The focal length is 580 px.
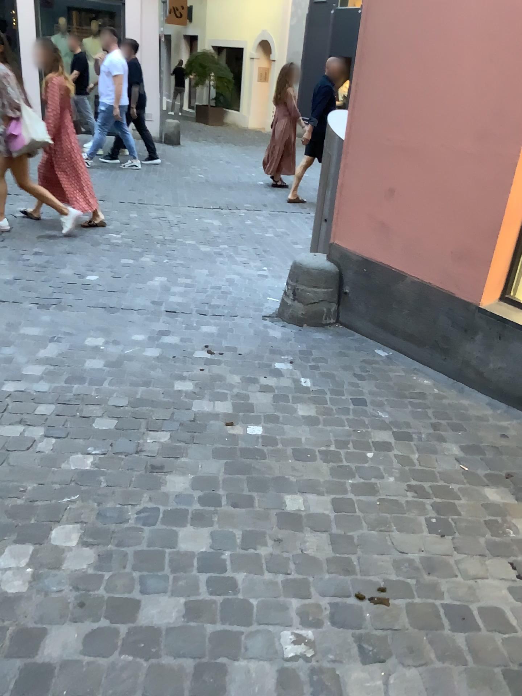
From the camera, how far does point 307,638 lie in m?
1.48

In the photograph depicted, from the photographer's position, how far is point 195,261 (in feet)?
15.7

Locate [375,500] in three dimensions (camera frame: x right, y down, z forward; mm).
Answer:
(412, 572, 2061)

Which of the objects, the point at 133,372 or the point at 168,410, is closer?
the point at 168,410

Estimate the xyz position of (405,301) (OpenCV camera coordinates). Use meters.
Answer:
(0.83, -0.22, 3.28)

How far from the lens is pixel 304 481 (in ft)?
7.03

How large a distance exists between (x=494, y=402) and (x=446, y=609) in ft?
4.76

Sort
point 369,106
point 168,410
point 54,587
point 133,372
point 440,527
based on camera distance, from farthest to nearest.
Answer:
point 369,106
point 133,372
point 168,410
point 440,527
point 54,587

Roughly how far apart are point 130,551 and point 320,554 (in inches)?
22.8

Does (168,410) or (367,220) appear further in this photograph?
(367,220)

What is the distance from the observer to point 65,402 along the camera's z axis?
254 centimetres

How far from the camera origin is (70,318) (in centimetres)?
349

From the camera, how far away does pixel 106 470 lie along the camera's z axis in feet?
6.88

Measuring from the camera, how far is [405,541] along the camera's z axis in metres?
1.87

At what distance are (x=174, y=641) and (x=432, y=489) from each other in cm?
113

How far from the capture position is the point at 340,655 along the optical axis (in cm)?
145

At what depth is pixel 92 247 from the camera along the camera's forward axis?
4863 mm

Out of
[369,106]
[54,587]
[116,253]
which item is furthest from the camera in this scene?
[116,253]

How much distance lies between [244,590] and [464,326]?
74.2 inches

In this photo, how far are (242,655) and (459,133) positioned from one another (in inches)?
96.9

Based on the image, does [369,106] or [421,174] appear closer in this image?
[421,174]

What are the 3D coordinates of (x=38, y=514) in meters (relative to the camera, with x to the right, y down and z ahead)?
(-0.71, 0.55, 1.84)

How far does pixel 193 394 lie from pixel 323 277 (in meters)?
1.38
